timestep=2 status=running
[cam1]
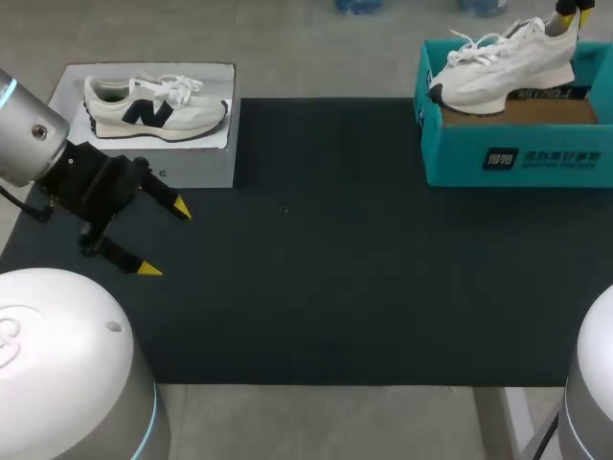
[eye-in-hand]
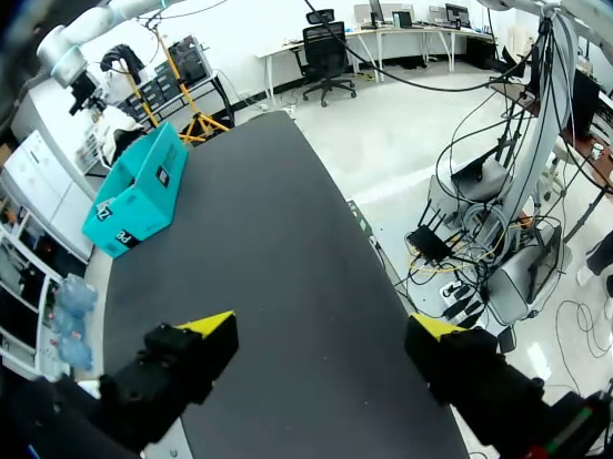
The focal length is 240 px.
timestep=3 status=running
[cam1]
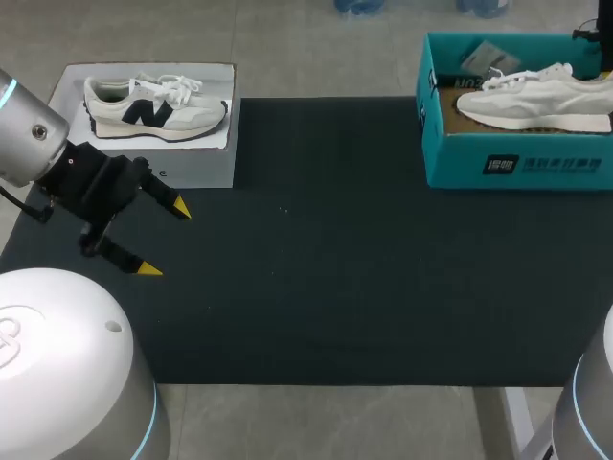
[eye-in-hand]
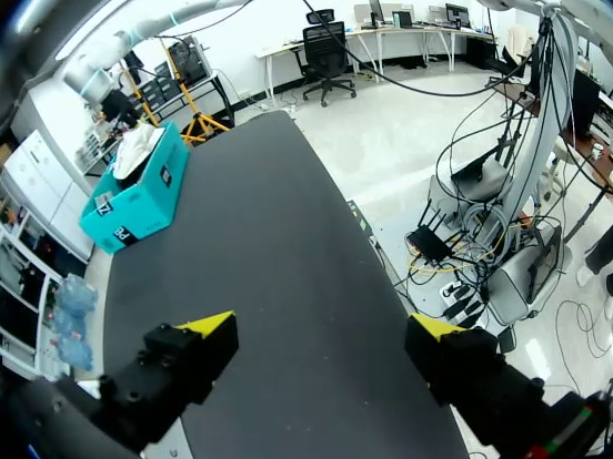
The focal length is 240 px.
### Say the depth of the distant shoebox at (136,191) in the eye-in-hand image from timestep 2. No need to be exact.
44 centimeters or so.

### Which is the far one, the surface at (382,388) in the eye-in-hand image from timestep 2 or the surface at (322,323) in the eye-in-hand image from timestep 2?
The surface at (322,323) in the eye-in-hand image from timestep 2 is more distant.

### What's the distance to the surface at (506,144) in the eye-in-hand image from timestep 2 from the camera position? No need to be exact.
Its depth is about 79 centimeters.

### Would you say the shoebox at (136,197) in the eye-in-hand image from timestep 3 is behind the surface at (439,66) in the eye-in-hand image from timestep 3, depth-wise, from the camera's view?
no

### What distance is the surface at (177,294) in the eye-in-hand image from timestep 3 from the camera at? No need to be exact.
Estimated at 41 centimeters.

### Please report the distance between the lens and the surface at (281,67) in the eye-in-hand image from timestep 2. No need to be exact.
It's roughly 274 centimeters from the lens.

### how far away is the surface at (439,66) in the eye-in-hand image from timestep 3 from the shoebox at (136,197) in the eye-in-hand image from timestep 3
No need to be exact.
Around 429 centimeters, point to point.

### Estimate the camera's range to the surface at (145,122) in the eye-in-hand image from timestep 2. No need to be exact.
Somewhere near 232 centimeters.

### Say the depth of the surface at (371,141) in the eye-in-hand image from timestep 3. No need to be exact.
Roughly 179 centimeters from the viewpoint.

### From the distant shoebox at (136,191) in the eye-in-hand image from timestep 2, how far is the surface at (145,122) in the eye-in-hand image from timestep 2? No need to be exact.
Approximately 288 centimeters.

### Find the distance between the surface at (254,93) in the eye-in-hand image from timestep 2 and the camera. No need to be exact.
Looks like 291 centimeters.

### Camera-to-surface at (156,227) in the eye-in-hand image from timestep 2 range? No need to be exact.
54 centimeters or so.

